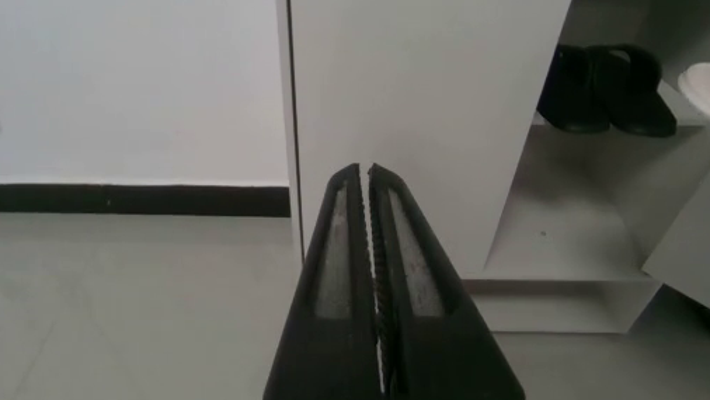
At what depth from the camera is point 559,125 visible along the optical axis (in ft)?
1.614

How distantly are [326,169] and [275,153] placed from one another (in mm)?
309

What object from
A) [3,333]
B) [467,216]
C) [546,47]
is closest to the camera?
[546,47]

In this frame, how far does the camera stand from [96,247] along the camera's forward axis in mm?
753

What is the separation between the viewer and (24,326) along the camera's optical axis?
650 mm

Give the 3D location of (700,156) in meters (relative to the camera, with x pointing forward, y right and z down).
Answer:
(0.518, 0.373, -0.047)

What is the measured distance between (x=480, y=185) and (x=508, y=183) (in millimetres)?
30

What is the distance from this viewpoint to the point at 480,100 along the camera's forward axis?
42.1 cm

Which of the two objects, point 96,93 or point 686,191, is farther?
point 96,93

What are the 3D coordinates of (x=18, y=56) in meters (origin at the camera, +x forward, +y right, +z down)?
(0.627, -0.482, -0.205)

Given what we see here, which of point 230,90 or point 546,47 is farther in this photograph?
point 230,90

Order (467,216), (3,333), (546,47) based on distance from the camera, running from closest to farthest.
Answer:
(546,47) → (467,216) → (3,333)

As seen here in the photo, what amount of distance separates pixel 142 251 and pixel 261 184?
0.228 meters

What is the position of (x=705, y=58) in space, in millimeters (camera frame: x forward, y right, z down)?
(519, 378, -154)

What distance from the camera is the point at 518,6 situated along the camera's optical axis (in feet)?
1.206

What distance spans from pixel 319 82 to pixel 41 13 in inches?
18.20

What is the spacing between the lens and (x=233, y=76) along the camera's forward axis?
65.7 cm

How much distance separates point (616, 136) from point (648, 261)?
7.45 inches

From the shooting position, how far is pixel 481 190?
49.1 cm

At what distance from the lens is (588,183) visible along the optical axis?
2.378ft

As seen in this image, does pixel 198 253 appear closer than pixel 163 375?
No

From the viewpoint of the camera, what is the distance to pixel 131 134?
0.710 metres

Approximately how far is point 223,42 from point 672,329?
77.5 centimetres
